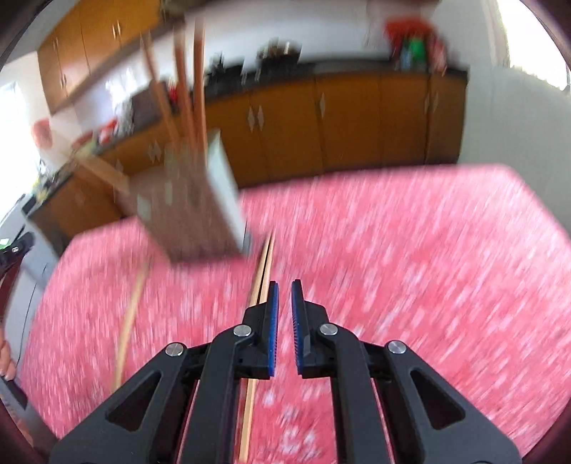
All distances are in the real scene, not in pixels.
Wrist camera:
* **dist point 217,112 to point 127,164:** 85.1 cm
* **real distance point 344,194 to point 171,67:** 197.8 cm
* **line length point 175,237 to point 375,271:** 24.2 cm
